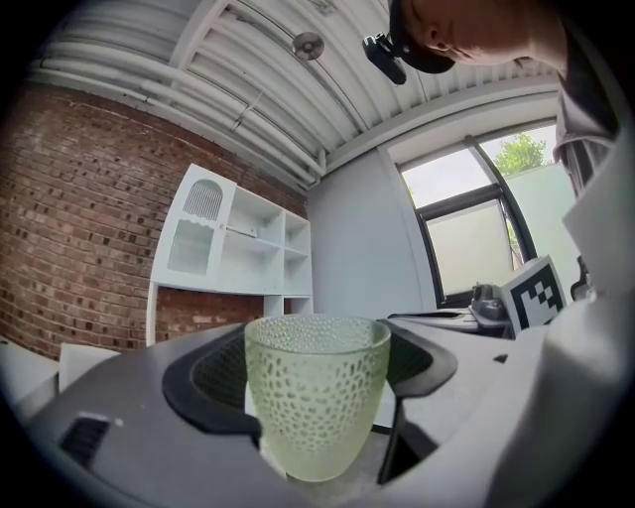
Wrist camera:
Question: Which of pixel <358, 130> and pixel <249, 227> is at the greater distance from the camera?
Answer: pixel <358, 130>

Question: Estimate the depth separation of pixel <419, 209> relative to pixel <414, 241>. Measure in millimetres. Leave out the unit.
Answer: 245

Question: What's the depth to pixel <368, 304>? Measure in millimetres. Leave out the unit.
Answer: 1149

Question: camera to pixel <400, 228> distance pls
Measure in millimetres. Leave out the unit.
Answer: 1119

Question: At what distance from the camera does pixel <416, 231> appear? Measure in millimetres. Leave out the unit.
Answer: 1021

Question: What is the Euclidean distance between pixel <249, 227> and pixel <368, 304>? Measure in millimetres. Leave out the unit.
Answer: 1130

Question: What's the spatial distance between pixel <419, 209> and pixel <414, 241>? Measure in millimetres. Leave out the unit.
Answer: 486

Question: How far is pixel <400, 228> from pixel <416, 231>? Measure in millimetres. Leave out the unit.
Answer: 133

